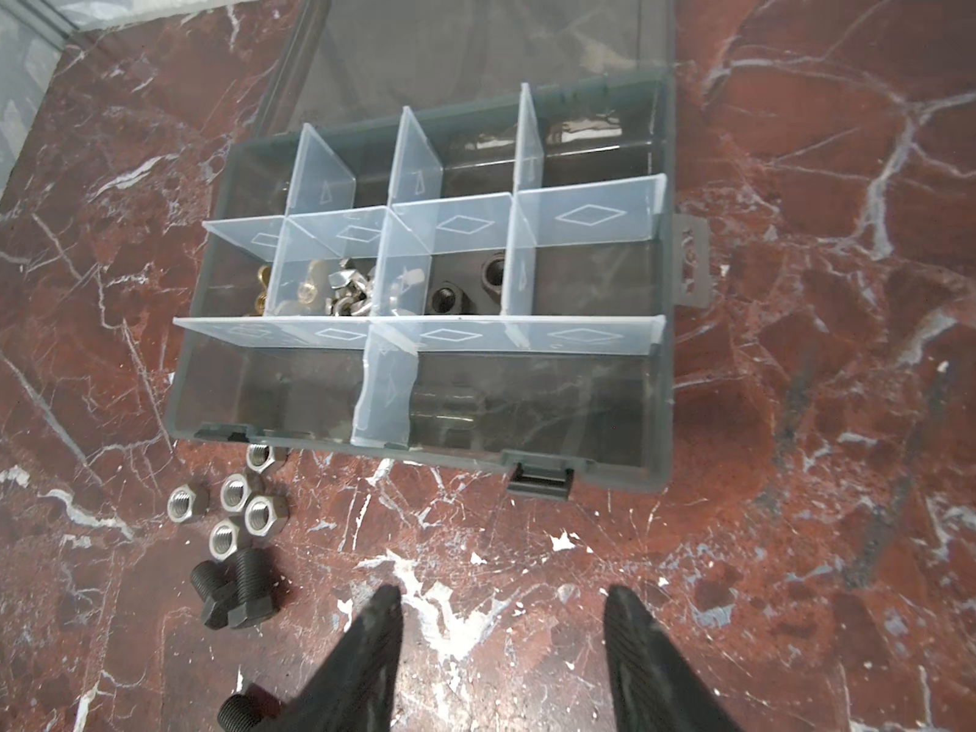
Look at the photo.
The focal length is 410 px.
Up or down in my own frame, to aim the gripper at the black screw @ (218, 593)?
down
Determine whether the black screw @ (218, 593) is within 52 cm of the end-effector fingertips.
Yes.
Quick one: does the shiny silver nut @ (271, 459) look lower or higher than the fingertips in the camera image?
Higher.
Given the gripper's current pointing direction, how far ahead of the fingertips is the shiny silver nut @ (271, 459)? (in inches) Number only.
6.4
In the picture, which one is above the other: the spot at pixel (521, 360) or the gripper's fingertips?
The spot at pixel (521, 360).
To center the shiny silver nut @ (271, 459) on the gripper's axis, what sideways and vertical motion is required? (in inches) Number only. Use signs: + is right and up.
[-5.9, -3.5]
